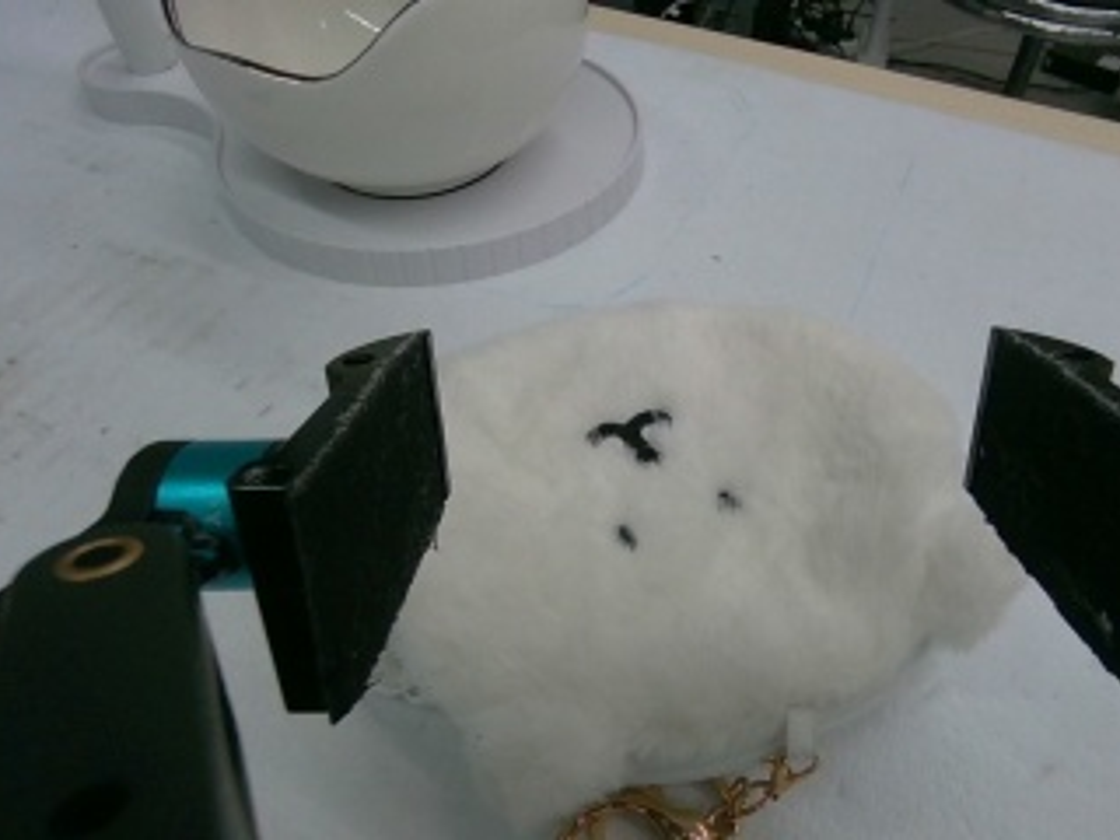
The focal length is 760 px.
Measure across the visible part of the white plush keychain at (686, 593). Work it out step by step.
True size ≈ 12.6 cm
Edge pixels: (602, 308), (739, 772)
Size in the image = √((739 - 602)² + (772 - 308)²) = 484 px
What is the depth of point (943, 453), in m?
0.189
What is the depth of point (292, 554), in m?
0.072
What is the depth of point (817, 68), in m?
0.384
